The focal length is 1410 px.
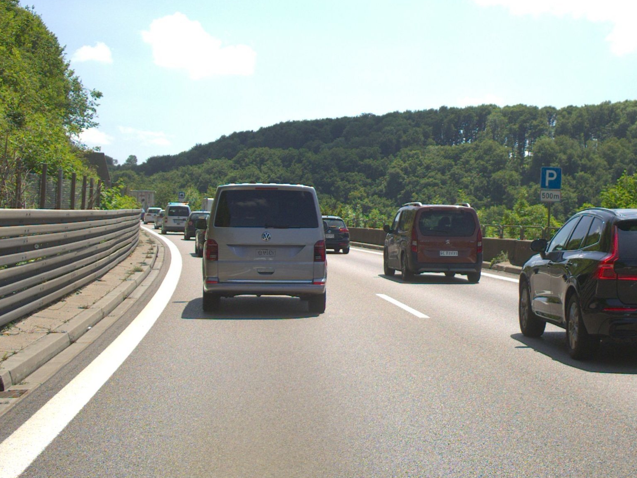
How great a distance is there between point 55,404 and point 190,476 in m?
3.12

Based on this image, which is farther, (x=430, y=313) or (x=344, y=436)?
(x=430, y=313)

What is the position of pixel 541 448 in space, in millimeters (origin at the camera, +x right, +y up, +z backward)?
(1458, -1361, -9250)

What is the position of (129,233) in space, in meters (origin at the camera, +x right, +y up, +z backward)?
(-4.38, 0.14, -32.82)

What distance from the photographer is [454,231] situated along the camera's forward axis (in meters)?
31.6

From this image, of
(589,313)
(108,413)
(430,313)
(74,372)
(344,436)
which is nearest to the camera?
(344,436)

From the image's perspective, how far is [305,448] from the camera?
9.17m

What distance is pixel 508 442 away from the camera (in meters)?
9.52

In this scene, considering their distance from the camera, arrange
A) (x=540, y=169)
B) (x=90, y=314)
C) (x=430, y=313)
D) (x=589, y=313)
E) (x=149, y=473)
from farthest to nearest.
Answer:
1. (x=540, y=169)
2. (x=430, y=313)
3. (x=90, y=314)
4. (x=589, y=313)
5. (x=149, y=473)

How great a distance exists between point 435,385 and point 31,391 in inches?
141

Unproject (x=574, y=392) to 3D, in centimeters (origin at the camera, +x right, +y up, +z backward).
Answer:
(224, -133, -1238)

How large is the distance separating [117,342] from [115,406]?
17.9ft

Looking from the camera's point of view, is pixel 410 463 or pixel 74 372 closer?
pixel 410 463

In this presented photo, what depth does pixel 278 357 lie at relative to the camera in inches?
586

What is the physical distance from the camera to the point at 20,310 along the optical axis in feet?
54.1

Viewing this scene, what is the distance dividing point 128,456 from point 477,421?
2.86 m

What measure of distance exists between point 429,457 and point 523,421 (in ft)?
5.85

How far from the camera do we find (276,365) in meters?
14.1

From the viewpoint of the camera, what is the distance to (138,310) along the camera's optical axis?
21.5 meters

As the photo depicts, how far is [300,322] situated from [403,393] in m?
7.55

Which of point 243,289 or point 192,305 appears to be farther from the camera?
point 192,305

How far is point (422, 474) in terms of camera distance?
27.7 feet

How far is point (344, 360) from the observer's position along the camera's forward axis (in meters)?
14.7
